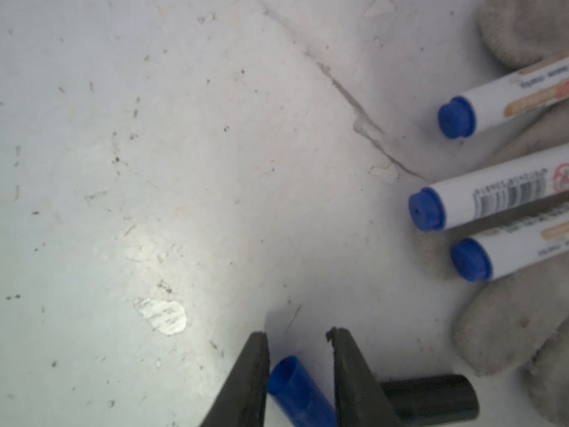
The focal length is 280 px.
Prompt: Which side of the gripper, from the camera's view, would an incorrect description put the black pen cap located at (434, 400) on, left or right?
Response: left

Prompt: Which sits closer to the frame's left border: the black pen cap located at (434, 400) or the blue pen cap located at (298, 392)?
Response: the blue pen cap

